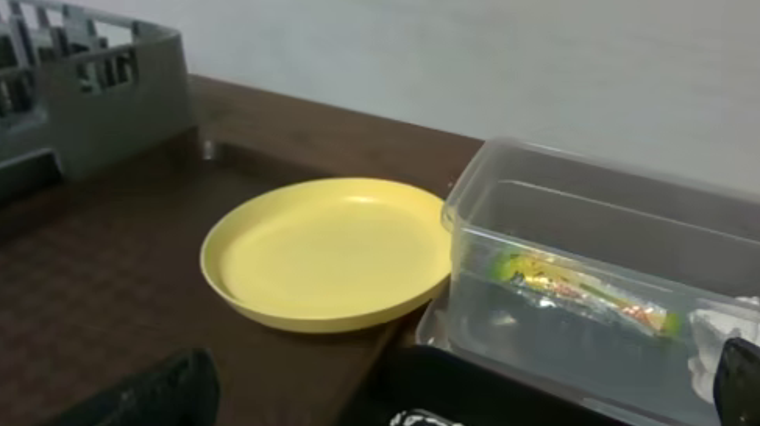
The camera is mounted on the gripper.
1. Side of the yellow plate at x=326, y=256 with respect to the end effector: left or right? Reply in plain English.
In the photo, the yellow plate at x=326, y=256 is found to the left of the gripper.
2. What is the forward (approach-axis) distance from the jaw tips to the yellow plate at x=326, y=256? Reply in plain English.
The remaining forward travel before the fingers are even with the yellow plate at x=326, y=256 is 26.0 centimetres.
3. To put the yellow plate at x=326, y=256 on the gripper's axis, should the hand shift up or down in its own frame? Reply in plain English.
In the gripper's own frame, pointing straight at the yellow plate at x=326, y=256 requires the gripper to move down.
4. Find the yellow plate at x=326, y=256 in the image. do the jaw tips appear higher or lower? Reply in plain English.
In the image, the jaw tips appear lower than the yellow plate at x=326, y=256.
